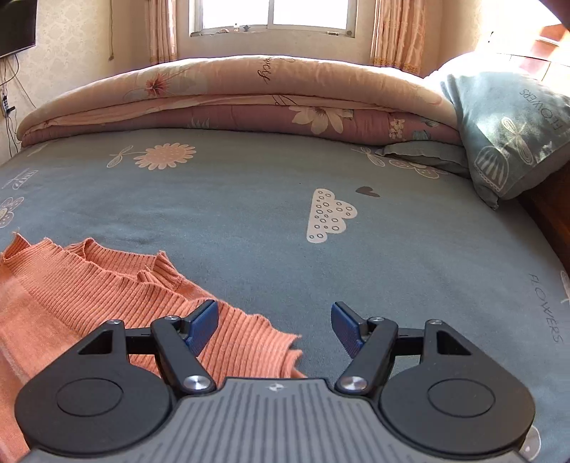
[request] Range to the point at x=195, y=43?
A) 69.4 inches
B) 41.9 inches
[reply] A
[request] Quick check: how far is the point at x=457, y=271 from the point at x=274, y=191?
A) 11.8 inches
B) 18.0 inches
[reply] A
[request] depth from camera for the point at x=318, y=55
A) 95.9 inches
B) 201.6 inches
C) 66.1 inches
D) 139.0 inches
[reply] C
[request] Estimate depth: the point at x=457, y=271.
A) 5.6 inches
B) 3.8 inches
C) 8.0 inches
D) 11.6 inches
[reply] D
